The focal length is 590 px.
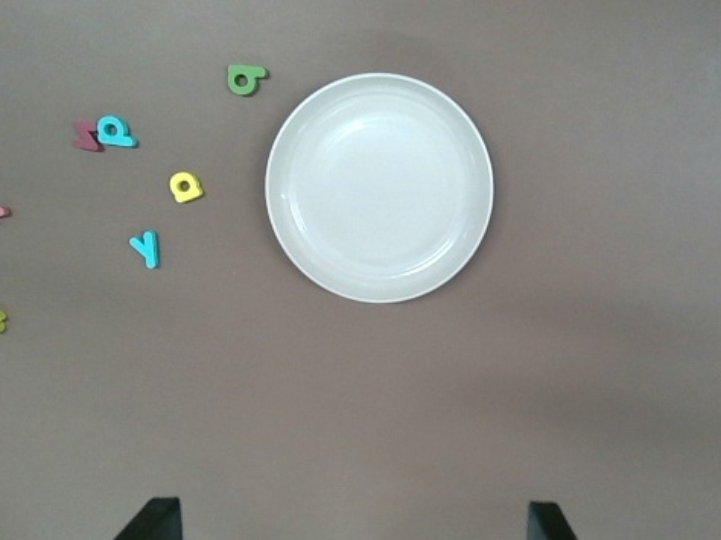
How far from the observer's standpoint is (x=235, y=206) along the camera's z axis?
558 mm

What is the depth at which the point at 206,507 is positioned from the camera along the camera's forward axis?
0.638 metres

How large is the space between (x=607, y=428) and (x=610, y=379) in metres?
0.054

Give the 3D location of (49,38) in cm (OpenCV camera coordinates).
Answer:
(-26.9, -20.0, 53.8)

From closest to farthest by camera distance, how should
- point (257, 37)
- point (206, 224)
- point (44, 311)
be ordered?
point (257, 37), point (206, 224), point (44, 311)

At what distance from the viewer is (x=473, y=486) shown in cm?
60.2

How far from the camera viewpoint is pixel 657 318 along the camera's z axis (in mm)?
543

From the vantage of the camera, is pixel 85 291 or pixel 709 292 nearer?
pixel 709 292

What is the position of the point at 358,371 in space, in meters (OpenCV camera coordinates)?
(-0.002, 0.102, 0.585)

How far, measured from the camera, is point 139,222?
1.869 feet

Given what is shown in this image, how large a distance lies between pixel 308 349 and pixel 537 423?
0.243 m

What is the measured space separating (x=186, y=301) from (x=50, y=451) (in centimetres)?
23.5

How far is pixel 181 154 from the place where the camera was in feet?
1.806

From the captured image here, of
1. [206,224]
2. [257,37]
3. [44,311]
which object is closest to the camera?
[257,37]

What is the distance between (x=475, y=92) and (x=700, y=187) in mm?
221

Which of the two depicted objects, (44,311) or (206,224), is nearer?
(206,224)

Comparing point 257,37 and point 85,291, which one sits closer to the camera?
point 257,37

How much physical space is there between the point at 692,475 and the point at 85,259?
64.8 cm

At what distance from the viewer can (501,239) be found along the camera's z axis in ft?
1.774

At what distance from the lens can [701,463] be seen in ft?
1.879

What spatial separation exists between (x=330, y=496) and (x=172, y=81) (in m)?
0.437

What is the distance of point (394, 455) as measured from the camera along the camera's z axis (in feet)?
1.976

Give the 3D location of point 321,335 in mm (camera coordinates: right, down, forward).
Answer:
(-37, 65, 579)
